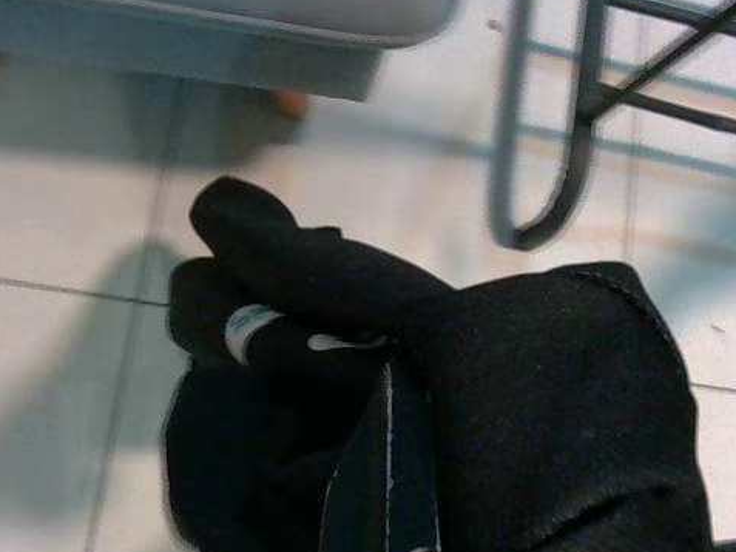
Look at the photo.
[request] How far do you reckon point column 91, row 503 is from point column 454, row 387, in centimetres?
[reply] Straight line: 63.3 centimetres.
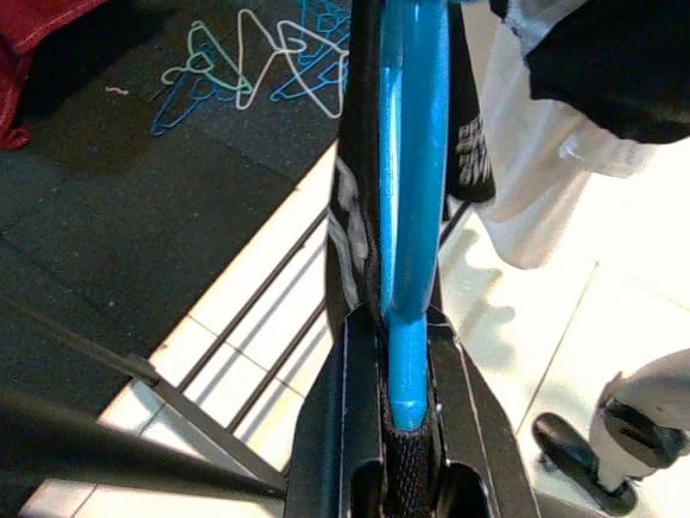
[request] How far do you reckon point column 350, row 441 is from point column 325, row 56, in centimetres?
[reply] Straight line: 130.5 centimetres.
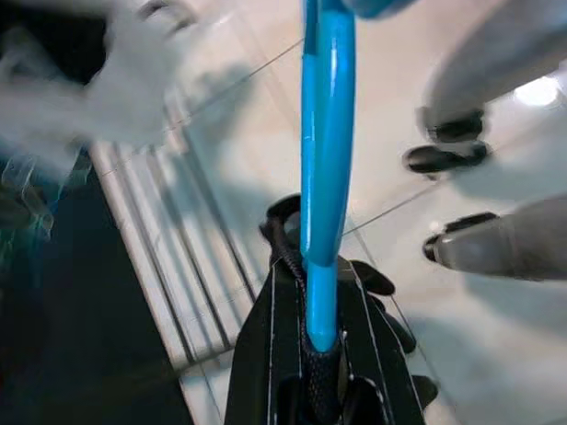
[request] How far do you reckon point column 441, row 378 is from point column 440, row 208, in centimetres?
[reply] Straight line: 37.8 centimetres.
